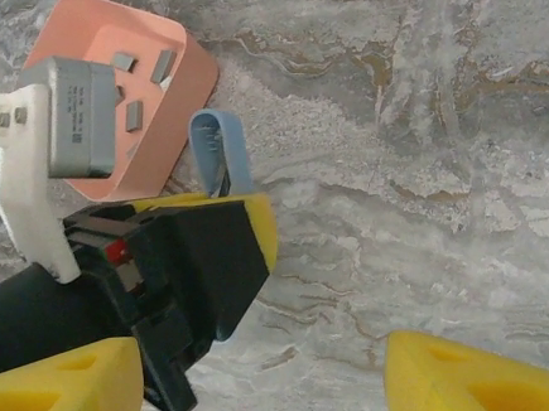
**What distance is point <384, 154> from the camera at in cm? A rough figure will do.**
27cm

**Estimate the camera's range to point <213, 184>. [cm] A rough figure will do.**
24cm

**With point <388, 191> as zero, what's the depth of point <124, 95> in cm? A rough figure will do.**
13cm

**What's the depth to point <456, 148> in cm? A rough figure will do.**
25cm

